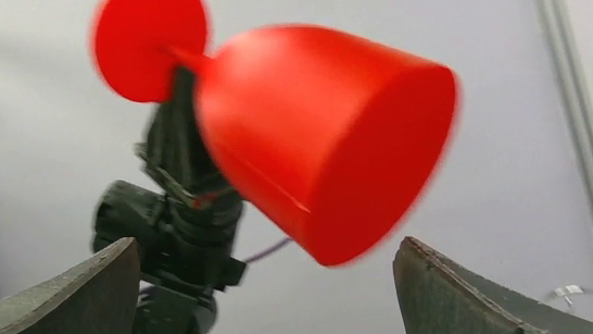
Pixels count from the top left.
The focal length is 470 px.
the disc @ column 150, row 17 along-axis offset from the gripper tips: 7 in
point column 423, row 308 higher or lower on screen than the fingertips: lower
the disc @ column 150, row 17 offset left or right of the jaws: 3 in to the left
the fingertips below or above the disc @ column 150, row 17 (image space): below
